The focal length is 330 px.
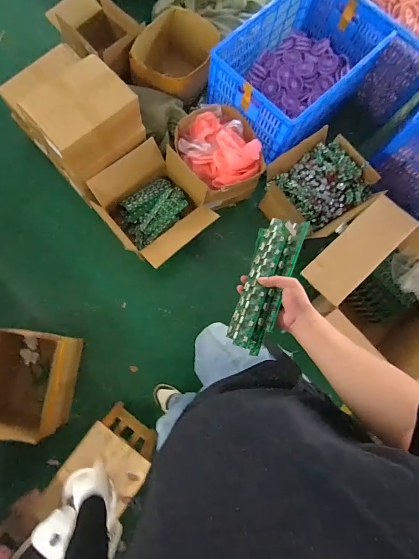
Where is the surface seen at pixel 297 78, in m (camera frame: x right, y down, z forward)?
(0.373, -0.865, 1.452)

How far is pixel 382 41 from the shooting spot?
4.385 ft

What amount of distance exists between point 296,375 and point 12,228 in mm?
1456

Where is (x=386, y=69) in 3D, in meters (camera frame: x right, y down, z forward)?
(0.711, -0.849, 1.393)

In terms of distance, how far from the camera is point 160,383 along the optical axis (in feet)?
4.417

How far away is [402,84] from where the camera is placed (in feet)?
4.611

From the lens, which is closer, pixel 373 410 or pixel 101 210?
pixel 373 410

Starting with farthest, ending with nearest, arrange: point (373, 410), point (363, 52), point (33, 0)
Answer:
1. point (33, 0)
2. point (363, 52)
3. point (373, 410)

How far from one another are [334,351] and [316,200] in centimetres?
94.3

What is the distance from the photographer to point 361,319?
131.9 centimetres

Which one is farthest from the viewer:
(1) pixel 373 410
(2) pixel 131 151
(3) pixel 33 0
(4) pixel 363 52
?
(3) pixel 33 0

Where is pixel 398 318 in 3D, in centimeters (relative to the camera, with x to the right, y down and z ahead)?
(72.1, 15.2, 135.3)

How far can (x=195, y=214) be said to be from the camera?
1.297 metres

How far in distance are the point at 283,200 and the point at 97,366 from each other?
101.5 cm

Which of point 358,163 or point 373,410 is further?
point 358,163

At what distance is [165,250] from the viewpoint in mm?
1293

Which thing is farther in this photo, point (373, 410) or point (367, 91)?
point (367, 91)

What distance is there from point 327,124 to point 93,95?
2.947 ft

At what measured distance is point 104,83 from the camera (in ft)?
3.766

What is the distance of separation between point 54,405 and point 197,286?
723 mm

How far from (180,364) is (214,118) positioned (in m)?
1.010

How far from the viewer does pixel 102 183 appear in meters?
1.282

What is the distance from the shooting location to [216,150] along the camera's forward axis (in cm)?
128.8
